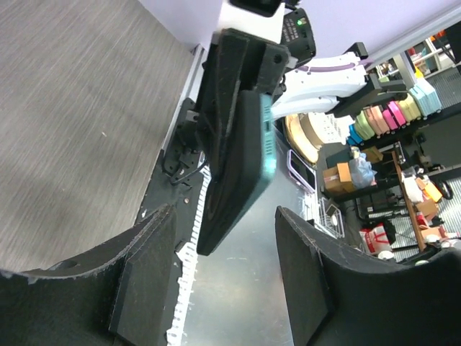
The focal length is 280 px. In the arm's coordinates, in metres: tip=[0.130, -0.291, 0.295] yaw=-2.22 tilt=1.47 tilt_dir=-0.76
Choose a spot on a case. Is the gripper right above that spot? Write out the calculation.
Case: pixel (230, 166)
Spot straight below the gripper: (47, 282)
Error right in the image ≈ 0.013 m
Error up in the image ≈ 0.036 m
Image right, in the arm's axes = (cos(yaw), sin(yaw)) = (cos(-2.22), sin(-2.22)) = (-0.605, -0.797)
Image up, in the arm's axes = (-sin(yaw), cos(yaw)) = (0.797, -0.605)
Move = error right × image right + error up × image up = 0.013 × (-0.605, -0.797) + 0.036 × (0.797, -0.605) = (0.021, -0.032) m
Goal = tip + move = (0.130, -0.291) + (0.021, -0.032) = (0.151, -0.323) m
Length of the move = √(0.021² + (-0.032)²) = 0.038 m
Lined up (within 0.02 m)? 0.038 ≥ 0.02, so no
